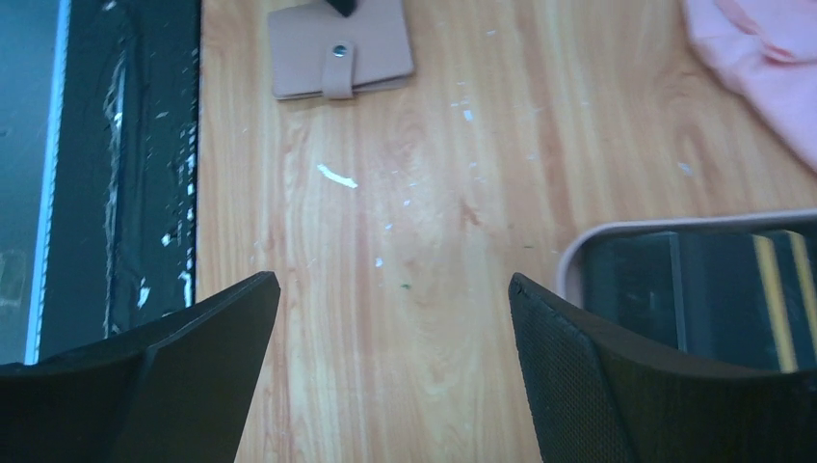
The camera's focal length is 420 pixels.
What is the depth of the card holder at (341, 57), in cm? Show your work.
True size ≈ 10.6 cm
Edge pixels: (272, 54), (409, 44)
Apparent size = √((409 − 272)² + (54 − 44)²) = 137 px
Depth = focal length × true size / apparent size = 420 × 10.6 / 137 = 32.5 cm
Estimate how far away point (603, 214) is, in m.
0.28
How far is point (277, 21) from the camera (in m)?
0.32
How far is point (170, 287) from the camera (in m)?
0.31
